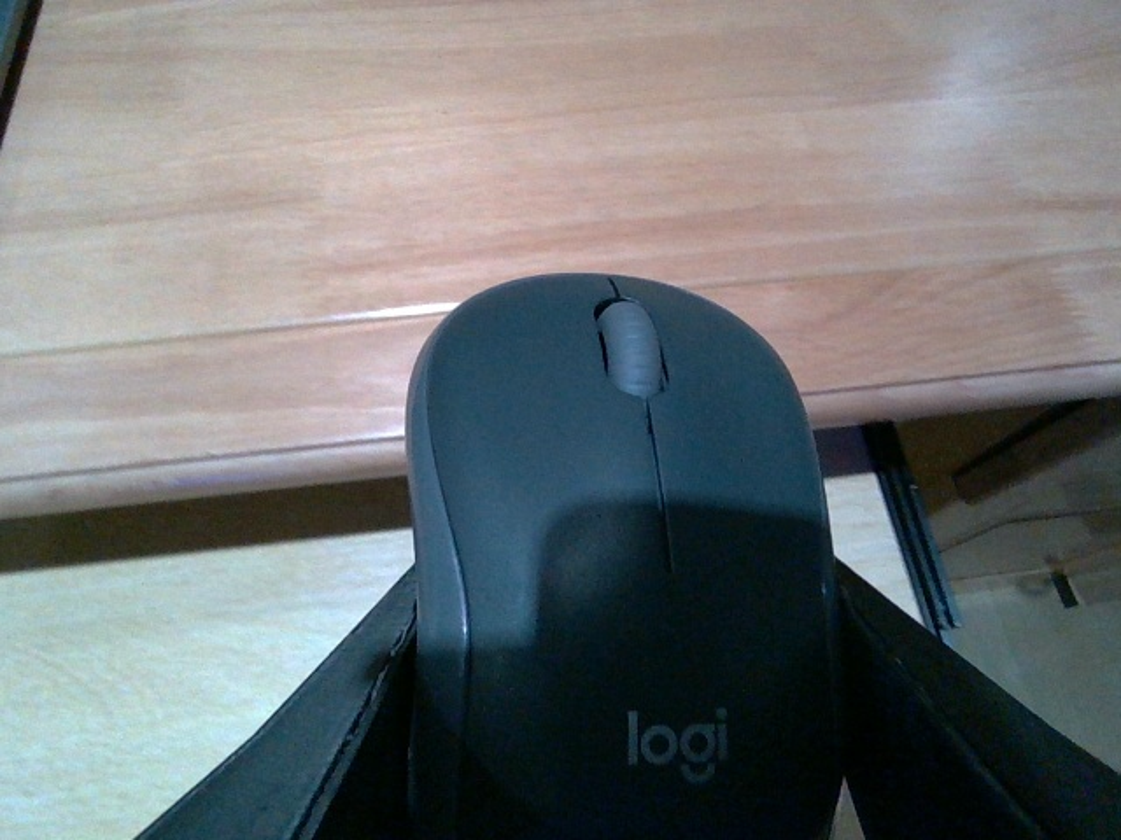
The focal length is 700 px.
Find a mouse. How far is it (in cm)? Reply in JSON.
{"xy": [627, 678], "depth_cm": 7.3}
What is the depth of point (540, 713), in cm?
7.2
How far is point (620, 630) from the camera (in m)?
0.075
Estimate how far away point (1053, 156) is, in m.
0.242
